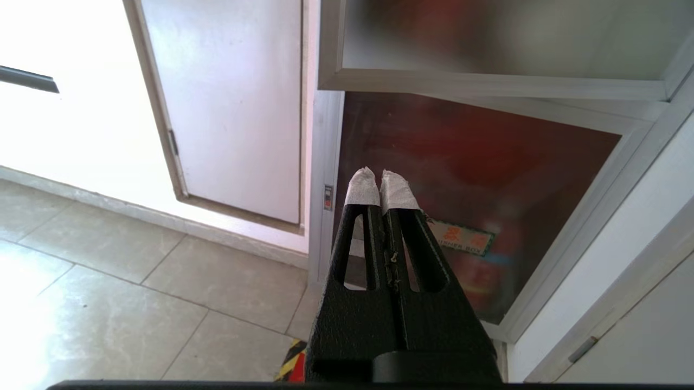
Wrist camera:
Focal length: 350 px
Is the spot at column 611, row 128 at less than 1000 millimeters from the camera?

Yes

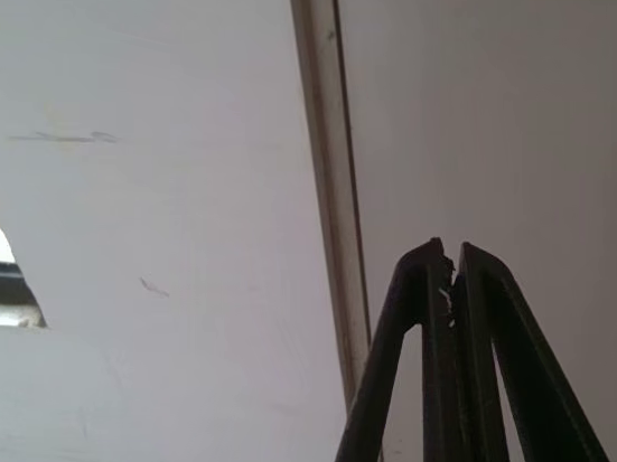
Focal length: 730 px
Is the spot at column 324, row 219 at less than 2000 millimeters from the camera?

Yes

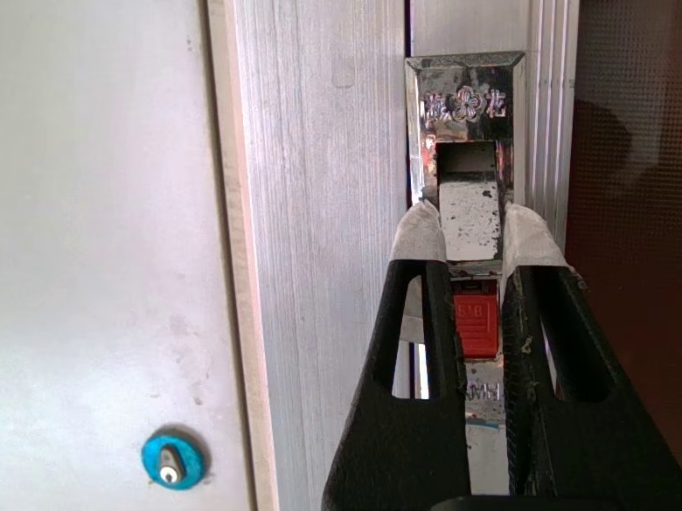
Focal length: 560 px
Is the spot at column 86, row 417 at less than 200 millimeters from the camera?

No

